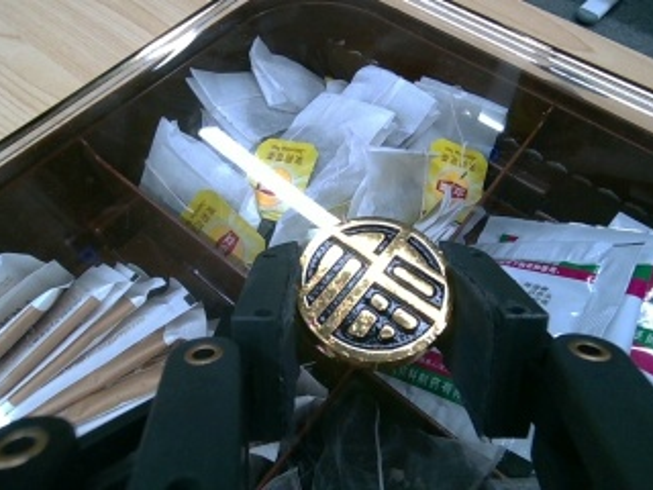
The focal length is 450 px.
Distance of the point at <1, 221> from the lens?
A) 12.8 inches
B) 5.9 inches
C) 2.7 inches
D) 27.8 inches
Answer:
B)
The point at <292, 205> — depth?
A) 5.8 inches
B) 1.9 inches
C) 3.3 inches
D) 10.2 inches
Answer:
A)
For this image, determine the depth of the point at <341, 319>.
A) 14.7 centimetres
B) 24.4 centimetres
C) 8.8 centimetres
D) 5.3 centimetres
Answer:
C)
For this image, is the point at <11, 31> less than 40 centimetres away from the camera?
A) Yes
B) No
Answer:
A)
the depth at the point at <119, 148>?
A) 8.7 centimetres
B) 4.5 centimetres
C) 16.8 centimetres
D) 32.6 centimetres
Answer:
C)
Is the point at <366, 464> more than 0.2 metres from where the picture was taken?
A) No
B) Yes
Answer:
A)
